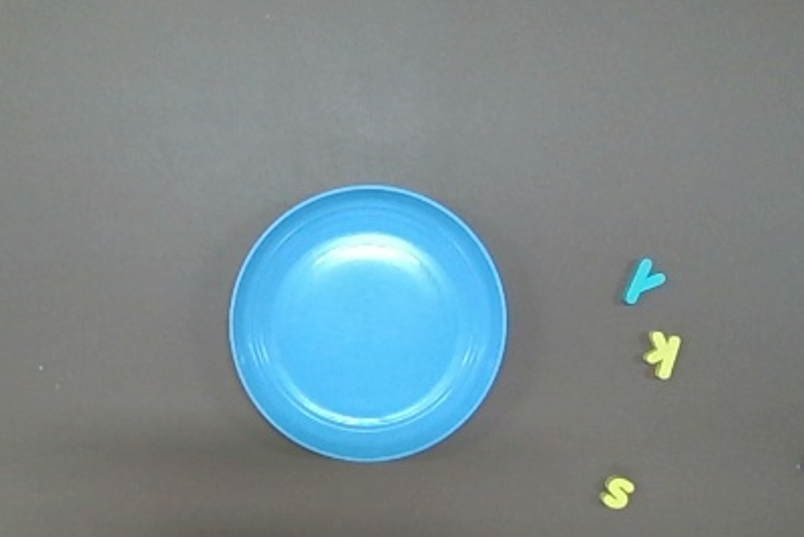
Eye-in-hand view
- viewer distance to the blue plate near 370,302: 57 cm
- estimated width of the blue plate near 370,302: 20 cm
